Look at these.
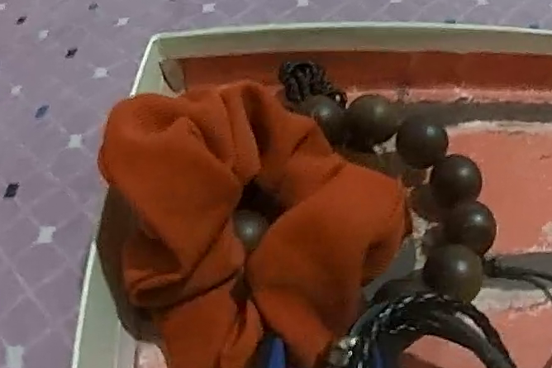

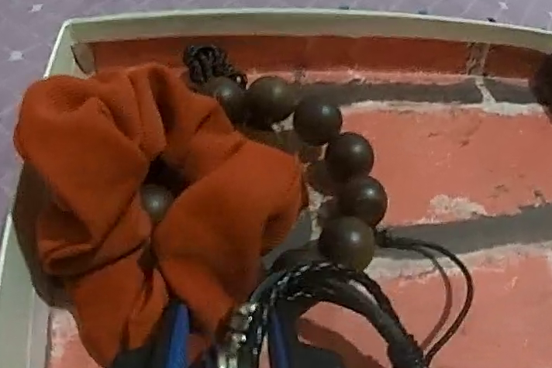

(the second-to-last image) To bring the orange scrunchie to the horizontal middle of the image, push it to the right.
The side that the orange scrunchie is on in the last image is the left.
